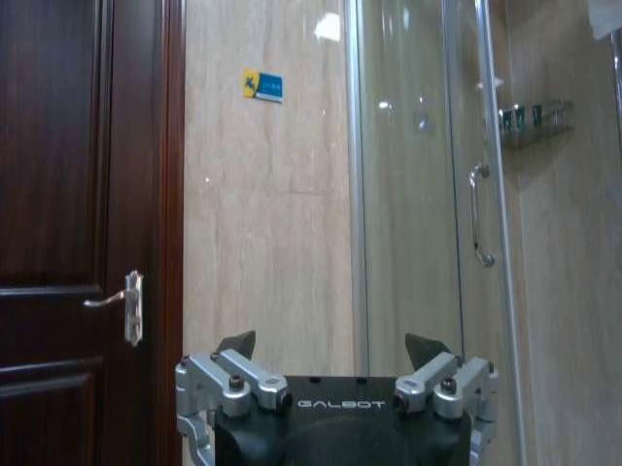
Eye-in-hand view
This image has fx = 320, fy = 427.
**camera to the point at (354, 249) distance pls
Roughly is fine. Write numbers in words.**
One hundred one centimetres

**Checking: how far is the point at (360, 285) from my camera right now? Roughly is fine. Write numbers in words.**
Ninety-eight centimetres

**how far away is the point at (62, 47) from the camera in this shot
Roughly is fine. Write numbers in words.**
Eighty-three centimetres

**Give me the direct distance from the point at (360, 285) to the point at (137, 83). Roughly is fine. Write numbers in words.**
Seventy-eight centimetres

